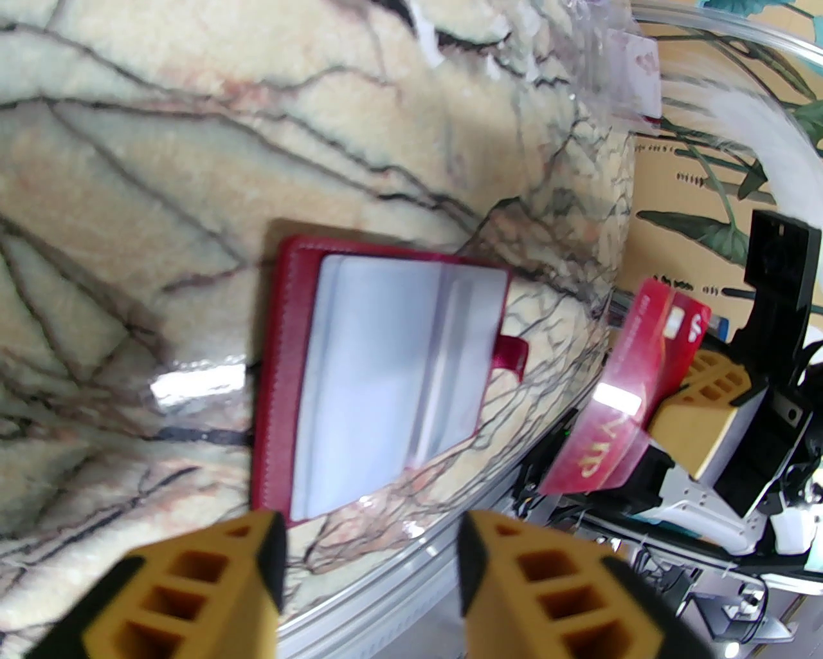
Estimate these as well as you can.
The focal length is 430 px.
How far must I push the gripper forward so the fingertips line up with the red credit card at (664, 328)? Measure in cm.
4.0
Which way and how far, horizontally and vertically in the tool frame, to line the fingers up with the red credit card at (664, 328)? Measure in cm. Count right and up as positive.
10.7, 2.4
